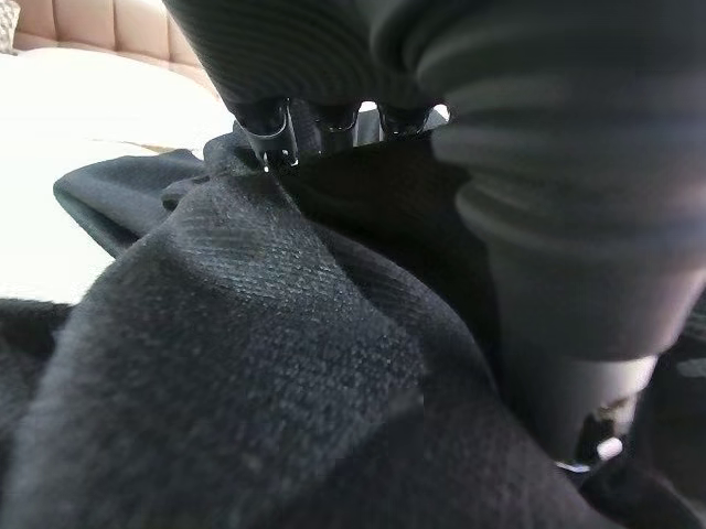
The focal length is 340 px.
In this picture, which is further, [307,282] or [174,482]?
[307,282]

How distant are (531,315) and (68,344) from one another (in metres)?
0.09

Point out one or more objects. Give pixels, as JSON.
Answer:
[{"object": "black fabric", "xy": [243, 363]}]

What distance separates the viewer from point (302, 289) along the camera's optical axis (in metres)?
0.07

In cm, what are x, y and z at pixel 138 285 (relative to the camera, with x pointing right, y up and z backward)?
(-4.6, -0.1, -7.1)

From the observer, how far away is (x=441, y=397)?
0.07 m

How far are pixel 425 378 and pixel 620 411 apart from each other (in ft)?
0.13

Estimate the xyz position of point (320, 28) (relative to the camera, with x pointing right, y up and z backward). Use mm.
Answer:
(-8, 47, -64)

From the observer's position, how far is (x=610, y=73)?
0.04 m

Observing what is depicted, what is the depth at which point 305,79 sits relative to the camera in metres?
0.08

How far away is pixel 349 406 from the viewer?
0.06m

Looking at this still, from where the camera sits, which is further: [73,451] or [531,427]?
[531,427]

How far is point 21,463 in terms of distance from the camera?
52mm

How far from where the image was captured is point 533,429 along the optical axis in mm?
72

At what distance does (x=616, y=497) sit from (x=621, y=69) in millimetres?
87

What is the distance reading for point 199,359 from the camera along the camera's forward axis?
63mm
